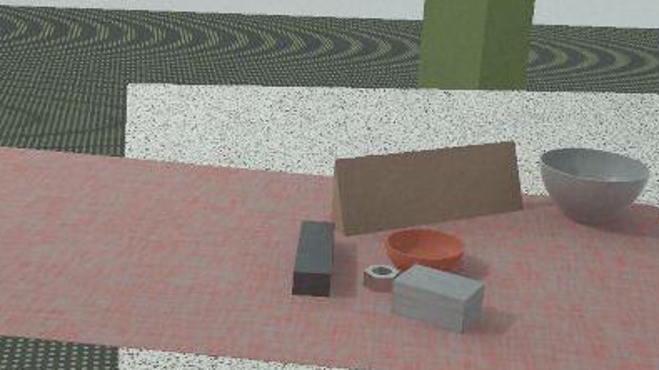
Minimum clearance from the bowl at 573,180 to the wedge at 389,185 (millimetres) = 18
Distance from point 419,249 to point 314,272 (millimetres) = 101
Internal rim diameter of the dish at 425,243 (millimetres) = 49
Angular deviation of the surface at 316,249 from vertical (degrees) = 90
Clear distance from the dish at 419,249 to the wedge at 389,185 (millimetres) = 39
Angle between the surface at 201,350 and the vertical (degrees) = 88
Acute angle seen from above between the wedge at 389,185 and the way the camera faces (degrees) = 61
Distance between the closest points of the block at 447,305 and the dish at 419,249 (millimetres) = 22
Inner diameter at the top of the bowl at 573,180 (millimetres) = 79
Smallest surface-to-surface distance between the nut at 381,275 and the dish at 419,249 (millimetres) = 9
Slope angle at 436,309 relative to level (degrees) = 90
